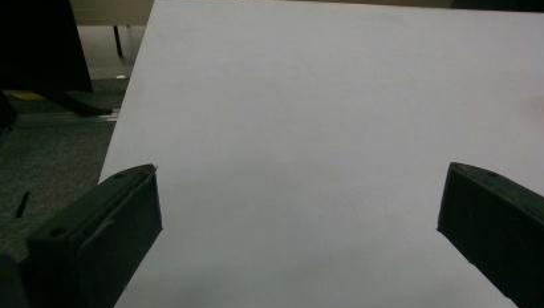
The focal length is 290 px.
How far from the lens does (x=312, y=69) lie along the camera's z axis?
263mm

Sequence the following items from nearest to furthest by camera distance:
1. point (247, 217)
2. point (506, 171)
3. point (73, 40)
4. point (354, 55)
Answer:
1. point (247, 217)
2. point (506, 171)
3. point (354, 55)
4. point (73, 40)

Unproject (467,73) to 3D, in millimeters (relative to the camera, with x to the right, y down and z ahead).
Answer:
(199, -81, 291)

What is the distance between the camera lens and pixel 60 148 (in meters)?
1.075

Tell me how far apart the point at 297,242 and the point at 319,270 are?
0.053 feet

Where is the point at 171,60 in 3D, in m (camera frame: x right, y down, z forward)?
(-0.088, -0.082, 0.252)

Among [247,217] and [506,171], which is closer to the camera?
[247,217]

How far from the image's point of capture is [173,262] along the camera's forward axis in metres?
0.127

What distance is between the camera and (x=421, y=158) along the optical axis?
192mm

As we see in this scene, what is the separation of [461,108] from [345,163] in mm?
136

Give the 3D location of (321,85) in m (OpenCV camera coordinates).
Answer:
(0.042, -0.058, 0.245)

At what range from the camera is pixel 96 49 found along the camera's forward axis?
1.501 m

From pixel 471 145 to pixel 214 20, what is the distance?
0.909 ft

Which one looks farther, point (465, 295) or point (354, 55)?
point (354, 55)

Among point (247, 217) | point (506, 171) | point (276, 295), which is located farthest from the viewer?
point (506, 171)

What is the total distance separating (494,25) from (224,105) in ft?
1.402

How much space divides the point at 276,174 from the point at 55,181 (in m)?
1.097

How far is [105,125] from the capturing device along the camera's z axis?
1.184 metres

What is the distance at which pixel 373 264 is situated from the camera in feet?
0.445

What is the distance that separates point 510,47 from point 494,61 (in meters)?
0.068

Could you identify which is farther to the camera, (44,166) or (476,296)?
(44,166)

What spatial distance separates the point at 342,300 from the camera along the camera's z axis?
123mm

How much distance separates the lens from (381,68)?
0.279 m
